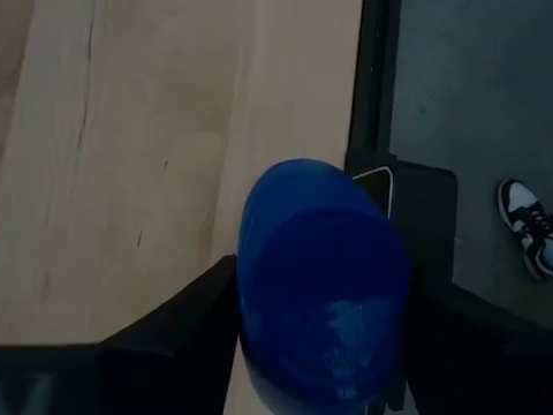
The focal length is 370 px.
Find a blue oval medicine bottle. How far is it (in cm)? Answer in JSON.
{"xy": [320, 277], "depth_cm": 8.2}
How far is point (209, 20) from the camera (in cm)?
17.7
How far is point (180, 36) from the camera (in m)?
0.174
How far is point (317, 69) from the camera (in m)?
0.183
